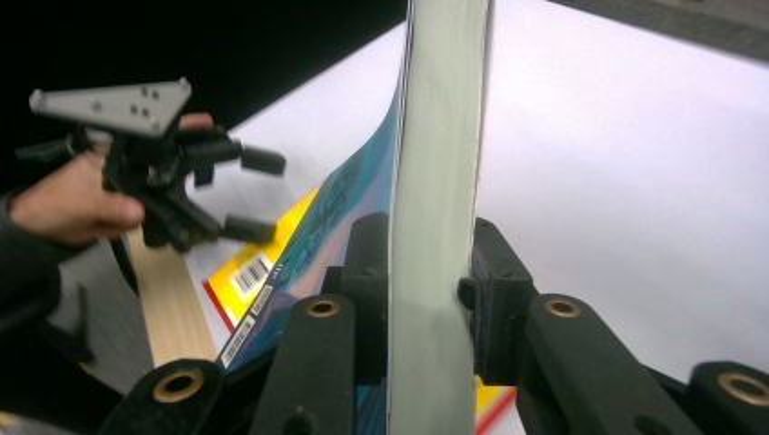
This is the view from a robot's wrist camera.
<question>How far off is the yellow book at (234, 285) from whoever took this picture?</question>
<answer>Roughly 33.0 cm</answer>
